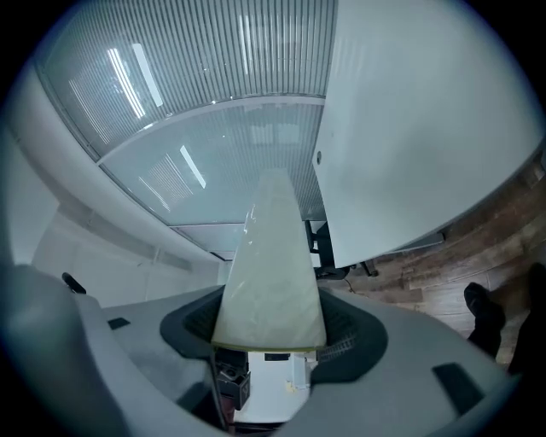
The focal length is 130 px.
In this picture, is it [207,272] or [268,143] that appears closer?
[268,143]

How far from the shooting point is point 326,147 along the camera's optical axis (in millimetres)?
482

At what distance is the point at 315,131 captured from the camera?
538 millimetres

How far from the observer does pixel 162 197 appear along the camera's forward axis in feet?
3.083

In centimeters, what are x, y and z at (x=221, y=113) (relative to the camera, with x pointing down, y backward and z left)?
(-48.3, -44.7, 23.8)

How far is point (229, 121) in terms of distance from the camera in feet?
1.599

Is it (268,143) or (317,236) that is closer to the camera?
(268,143)

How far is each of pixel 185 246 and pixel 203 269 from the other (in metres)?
1.362

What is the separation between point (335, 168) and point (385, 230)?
0.297 m

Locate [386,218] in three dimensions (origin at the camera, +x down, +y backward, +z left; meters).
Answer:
(-0.008, -0.214, -0.226)

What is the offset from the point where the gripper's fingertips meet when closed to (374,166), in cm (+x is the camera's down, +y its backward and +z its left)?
(-17.6, -12.7, -22.8)

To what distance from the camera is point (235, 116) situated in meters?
0.468

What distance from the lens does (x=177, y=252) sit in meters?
2.375

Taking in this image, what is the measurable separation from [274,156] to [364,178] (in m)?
0.529

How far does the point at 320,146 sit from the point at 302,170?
0.223 m

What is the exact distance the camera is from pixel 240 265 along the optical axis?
10.5 centimetres

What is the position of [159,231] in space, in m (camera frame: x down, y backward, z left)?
(0.144, -1.497, 1.683)

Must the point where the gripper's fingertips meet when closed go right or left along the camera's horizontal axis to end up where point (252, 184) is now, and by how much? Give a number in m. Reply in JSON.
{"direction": "left", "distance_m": 0.154}

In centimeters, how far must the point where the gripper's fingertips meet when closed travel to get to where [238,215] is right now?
119.1

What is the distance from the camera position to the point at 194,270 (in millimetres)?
3049

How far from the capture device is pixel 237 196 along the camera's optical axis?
98.5cm

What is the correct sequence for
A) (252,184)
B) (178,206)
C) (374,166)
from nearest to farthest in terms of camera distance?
(374,166), (252,184), (178,206)

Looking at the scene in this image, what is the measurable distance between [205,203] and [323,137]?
102.0cm

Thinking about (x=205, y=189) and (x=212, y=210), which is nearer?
(x=205, y=189)

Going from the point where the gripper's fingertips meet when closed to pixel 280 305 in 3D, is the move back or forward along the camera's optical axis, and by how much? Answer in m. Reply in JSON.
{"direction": "back", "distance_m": 0.023}

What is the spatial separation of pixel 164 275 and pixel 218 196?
266.4 centimetres

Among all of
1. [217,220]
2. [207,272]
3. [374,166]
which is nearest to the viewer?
[374,166]
